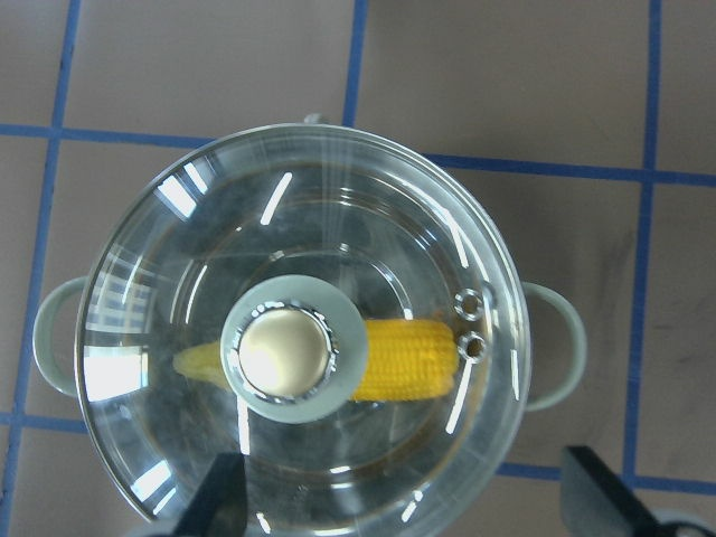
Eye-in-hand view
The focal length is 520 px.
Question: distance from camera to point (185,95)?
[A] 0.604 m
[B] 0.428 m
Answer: B

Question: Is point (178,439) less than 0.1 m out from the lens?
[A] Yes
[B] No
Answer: B

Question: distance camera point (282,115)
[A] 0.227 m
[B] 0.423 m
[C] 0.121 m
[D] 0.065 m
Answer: B

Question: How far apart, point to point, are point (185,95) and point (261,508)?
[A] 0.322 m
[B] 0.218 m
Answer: A

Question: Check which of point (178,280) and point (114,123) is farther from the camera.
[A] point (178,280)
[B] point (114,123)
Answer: B

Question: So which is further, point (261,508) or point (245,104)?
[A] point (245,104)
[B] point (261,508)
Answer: A

